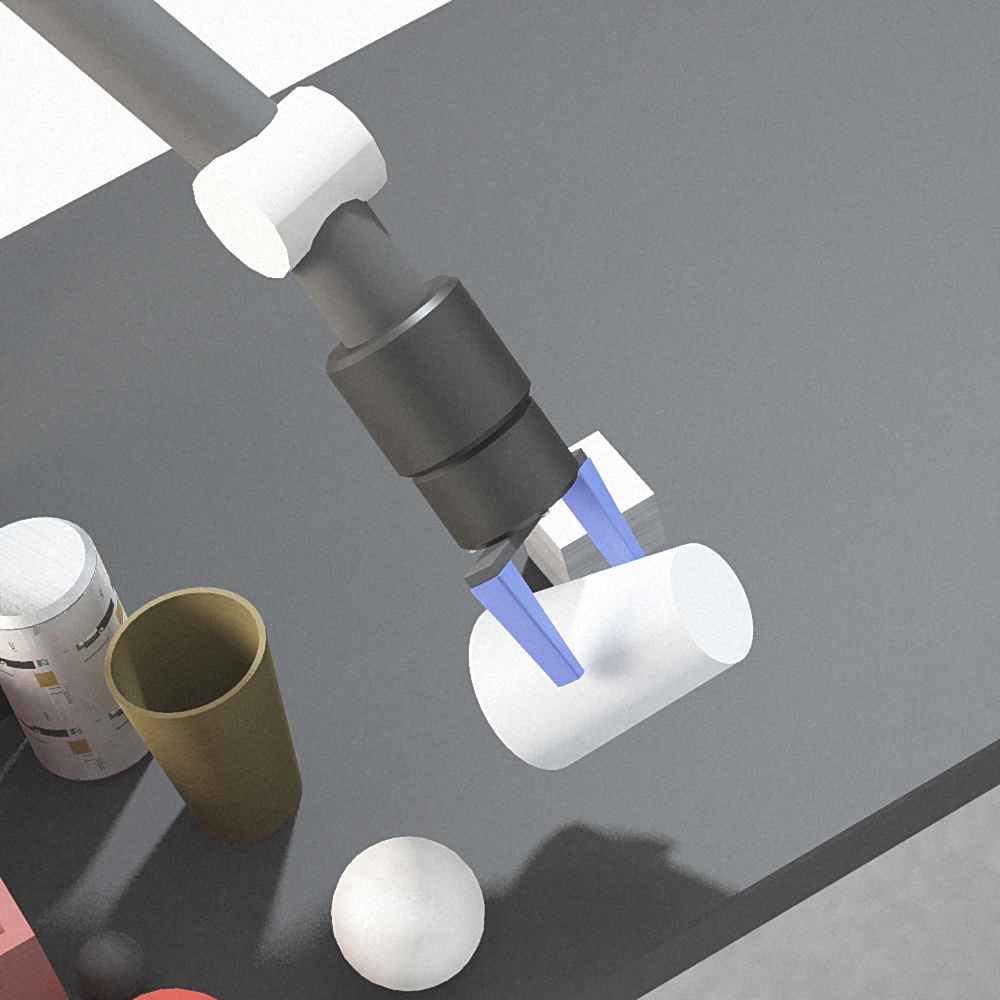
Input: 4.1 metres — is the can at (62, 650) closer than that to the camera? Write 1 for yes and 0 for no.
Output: 1
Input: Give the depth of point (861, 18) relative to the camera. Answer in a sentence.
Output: The estimated depth of point (861, 18) from the camera is 1.97 metres.
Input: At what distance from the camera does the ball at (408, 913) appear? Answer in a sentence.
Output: The ball at (408, 913) lies at roughly 1.57 metres from the camera.
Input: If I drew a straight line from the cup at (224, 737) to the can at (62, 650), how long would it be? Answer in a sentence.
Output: The cup at (224, 737) and the can at (62, 650) sit about 0.09 metres from each other.
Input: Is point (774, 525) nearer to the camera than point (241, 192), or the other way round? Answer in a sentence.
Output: The nearer to the camera, of point (241, 192) and point (774, 525), is point (241, 192).
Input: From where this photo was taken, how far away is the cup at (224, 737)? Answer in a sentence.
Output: From the viewpoint of this photo, the cup at (224, 737) is 1.62 metres away.
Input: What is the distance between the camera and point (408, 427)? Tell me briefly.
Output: Judging by eye, point (408, 427) is 1.51 metres from the camera.
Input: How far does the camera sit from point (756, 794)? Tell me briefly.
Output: Judging by eye, point (756, 794) is 1.64 metres from the camera.
